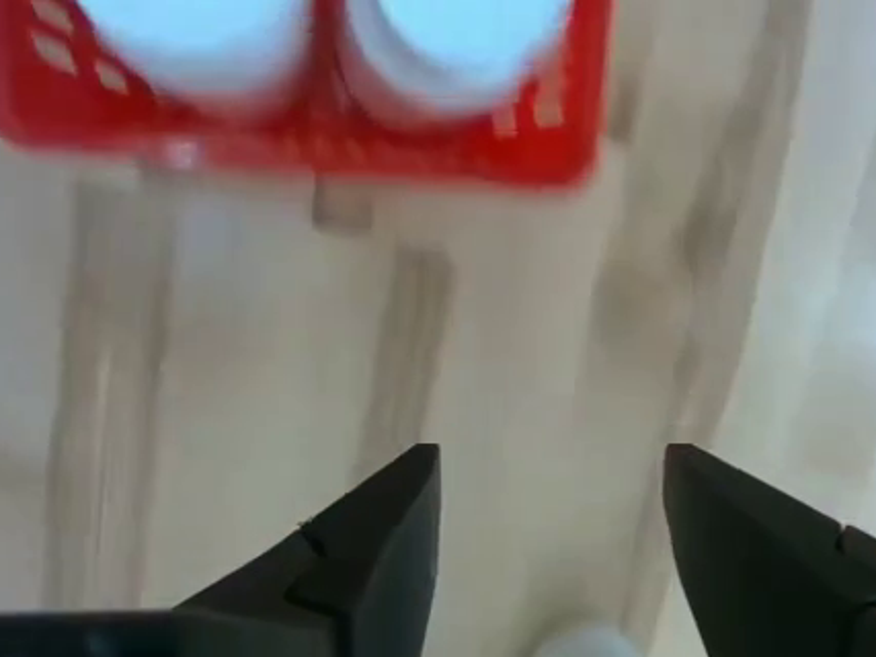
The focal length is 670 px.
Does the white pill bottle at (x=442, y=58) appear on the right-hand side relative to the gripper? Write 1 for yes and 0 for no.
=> 0
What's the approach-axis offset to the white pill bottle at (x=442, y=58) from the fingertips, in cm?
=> Approximately 2.9 centimetres
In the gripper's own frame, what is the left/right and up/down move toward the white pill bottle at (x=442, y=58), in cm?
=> 2.1 centimetres left, then 6.5 centimetres up
